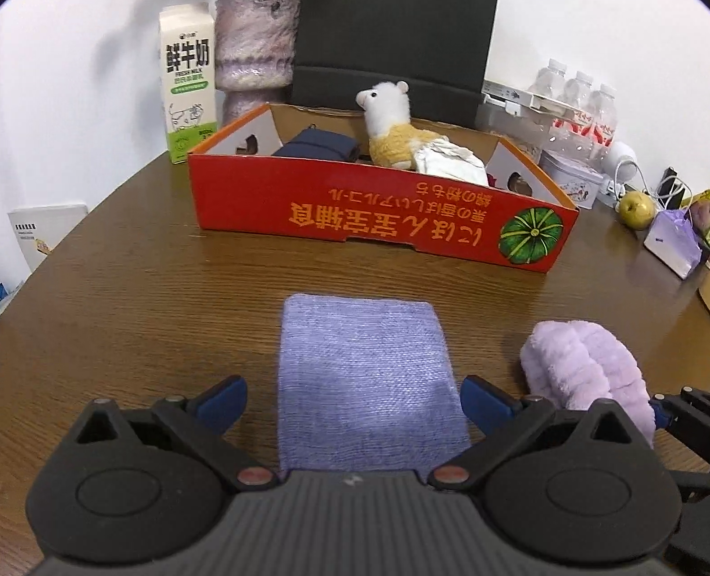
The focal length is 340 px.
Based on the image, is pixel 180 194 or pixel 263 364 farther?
pixel 180 194

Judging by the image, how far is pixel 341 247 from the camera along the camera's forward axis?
0.271 metres

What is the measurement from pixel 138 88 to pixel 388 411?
689 millimetres

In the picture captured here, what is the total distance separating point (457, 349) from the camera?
0.663 feet

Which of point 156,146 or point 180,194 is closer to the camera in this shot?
point 180,194

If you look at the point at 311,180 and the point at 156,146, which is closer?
the point at 311,180

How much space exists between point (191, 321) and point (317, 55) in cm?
37.3

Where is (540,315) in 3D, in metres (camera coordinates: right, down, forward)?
(0.145, 0.021, 0.234)

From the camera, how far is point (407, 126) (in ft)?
1.197

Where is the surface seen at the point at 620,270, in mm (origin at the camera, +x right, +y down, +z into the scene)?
(323, -24, 314)

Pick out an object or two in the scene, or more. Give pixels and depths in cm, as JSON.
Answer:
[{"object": "flat lilac woven pouch", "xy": [360, 369], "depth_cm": 17.9}, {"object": "milk carton", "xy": [188, 82], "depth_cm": 33.7}, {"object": "roll", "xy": [580, 364], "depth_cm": 14.8}, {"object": "red cardboard box", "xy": [379, 220], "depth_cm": 25.7}, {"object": "plush alpaca", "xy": [392, 127], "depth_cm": 35.9}, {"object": "apple", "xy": [637, 210], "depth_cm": 40.3}]

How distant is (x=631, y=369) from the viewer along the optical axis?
136 mm

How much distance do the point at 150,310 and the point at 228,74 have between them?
343mm

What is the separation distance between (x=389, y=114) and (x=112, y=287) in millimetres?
339

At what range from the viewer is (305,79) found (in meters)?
0.382

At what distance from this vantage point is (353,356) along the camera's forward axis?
185mm

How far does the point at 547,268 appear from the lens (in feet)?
0.899

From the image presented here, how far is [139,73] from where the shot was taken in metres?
0.438
